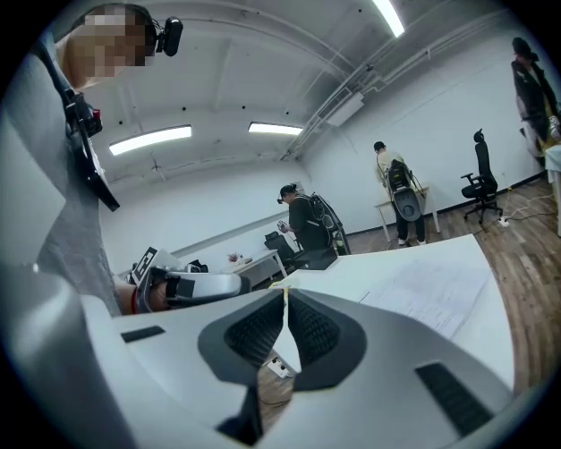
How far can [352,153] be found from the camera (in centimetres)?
290.7

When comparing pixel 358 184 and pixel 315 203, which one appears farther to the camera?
pixel 358 184

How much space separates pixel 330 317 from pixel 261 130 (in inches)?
105.68

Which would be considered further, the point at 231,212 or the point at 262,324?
the point at 231,212

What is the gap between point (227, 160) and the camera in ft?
9.94

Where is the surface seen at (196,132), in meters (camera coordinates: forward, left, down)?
(2.026, 1.597, -1.720)

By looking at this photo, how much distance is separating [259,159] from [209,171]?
1395 millimetres

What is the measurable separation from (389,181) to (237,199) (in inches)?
118.60

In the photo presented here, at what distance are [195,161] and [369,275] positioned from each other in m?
3.29

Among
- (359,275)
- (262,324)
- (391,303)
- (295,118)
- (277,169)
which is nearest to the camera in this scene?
(262,324)

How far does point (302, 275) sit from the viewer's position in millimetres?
736

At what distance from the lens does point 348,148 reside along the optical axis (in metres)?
2.95

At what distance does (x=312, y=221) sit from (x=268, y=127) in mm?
1913

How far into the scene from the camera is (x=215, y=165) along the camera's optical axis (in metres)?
2.97

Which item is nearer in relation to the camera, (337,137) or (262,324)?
(262,324)

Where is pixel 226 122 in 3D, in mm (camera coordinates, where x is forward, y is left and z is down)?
(2164, 1056, -1966)

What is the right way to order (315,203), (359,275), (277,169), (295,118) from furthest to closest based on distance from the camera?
(277,169)
(295,118)
(315,203)
(359,275)

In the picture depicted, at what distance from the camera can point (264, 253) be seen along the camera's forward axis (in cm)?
250.5

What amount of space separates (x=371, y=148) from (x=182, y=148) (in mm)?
4090

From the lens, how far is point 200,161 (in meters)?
2.48

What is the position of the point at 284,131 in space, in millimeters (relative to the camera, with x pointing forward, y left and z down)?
(2358, -77, -1833)

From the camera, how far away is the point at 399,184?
1394 mm

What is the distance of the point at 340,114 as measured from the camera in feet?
7.66
